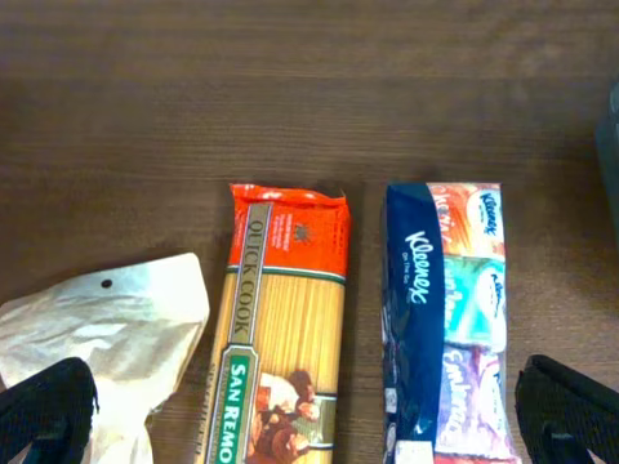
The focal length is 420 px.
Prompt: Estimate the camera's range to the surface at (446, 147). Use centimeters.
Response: 34.7 centimeters.

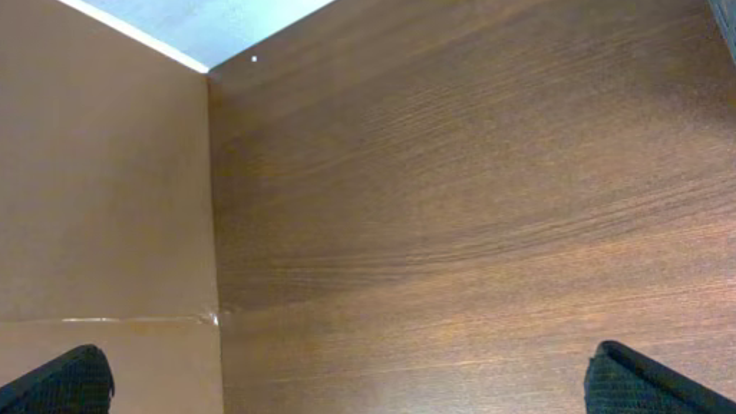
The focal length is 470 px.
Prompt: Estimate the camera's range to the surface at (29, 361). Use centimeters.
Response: 47.4 centimeters.

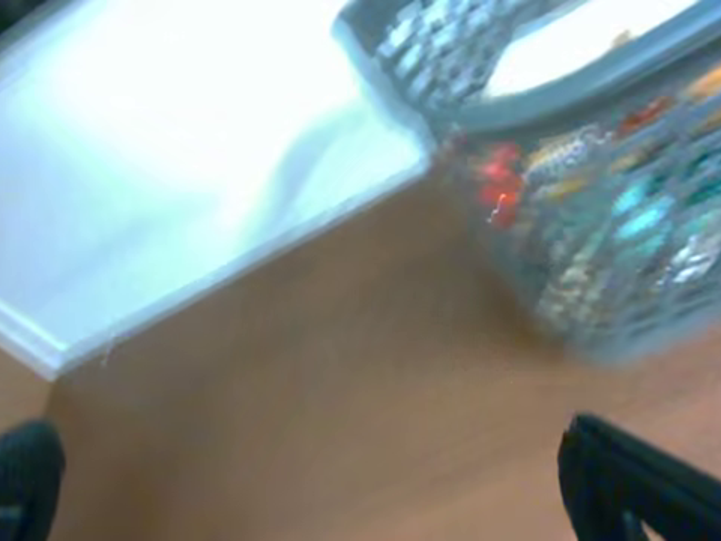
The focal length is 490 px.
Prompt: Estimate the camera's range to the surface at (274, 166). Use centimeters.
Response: 64.5 centimeters.

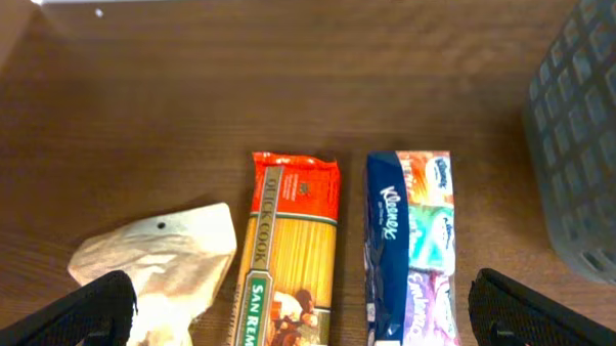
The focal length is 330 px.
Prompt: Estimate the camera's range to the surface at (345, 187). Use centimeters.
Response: 34.9 centimeters.

